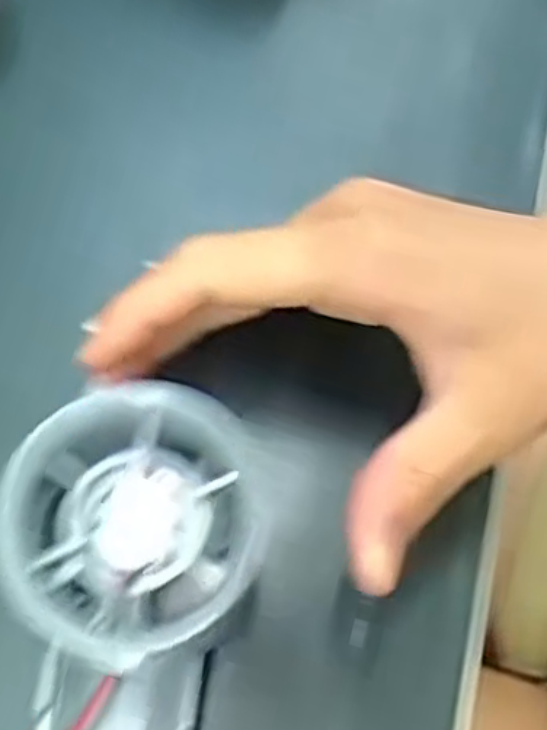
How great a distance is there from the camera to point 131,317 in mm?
218

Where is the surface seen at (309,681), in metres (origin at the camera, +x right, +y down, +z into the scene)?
(0.009, 0.086, 0.263)

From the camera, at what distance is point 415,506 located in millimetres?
204

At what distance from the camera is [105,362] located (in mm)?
223

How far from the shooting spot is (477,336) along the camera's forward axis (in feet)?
0.706

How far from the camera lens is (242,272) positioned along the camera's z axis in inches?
8.34

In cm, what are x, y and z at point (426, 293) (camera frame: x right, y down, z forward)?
(3.4, -1.6, 21.2)

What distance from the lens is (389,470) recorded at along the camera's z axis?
20.6 centimetres

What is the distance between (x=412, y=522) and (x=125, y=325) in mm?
78

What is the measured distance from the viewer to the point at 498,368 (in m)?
0.216

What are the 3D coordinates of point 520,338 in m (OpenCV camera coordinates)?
(0.055, -0.006, 0.217)

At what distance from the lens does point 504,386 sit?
21.6 centimetres

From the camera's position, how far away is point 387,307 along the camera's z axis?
0.213 meters
